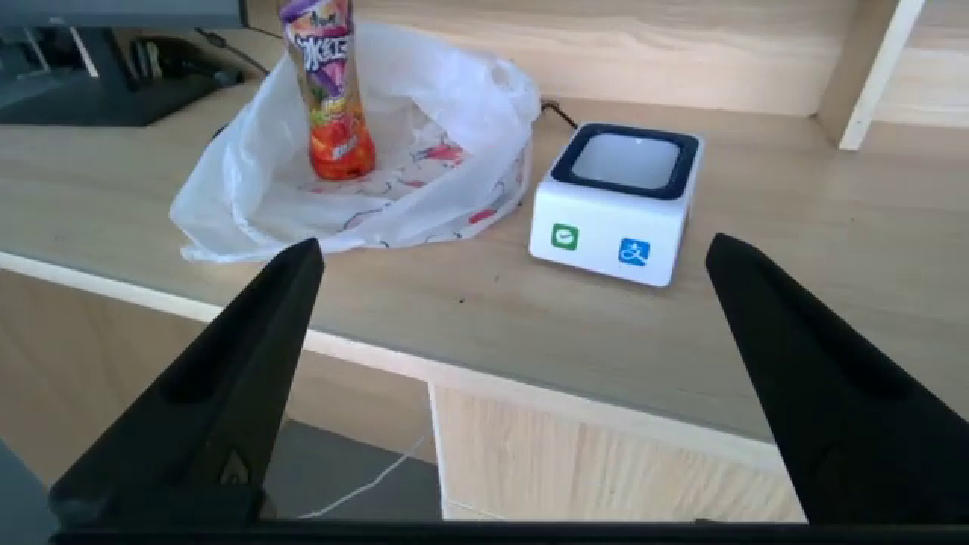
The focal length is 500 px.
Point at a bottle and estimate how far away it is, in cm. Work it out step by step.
Position in the image: (352, 158)
Endpoints: (301, 92), (358, 82)
Size in pixels = √((358 − 301)² + (92 − 82)²) = 58 px
Actual size ≈ 5.1 cm
Depth = focal length × actual size / size in pixels = 500 × 5.1 / 58 = 44.0 cm
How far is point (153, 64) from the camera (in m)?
0.78
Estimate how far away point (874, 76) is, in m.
0.47
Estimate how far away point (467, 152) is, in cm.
53.2
